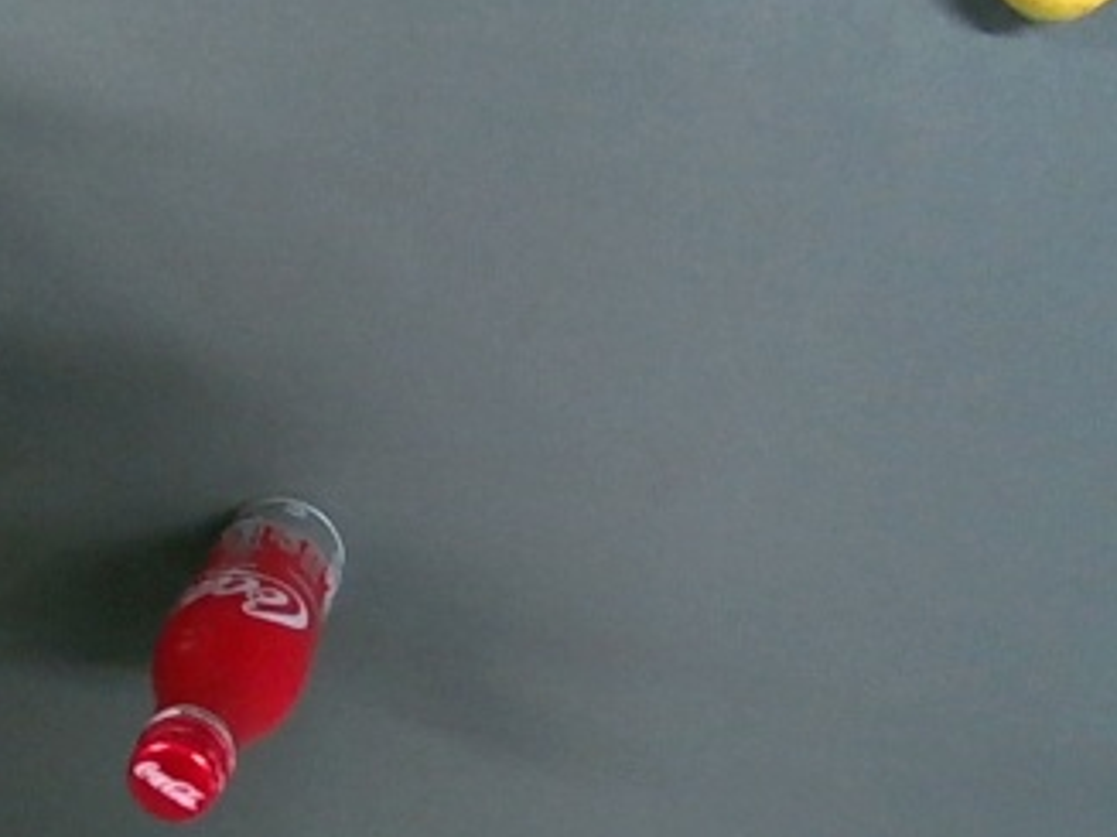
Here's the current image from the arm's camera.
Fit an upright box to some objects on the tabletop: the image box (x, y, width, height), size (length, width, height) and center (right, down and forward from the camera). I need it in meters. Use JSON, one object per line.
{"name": "red Coca-Cola bottle", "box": [130, 499, 215, 321], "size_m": [0.049, 0.040, 0.187], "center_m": [-0.108, 0.071, 0.454]}

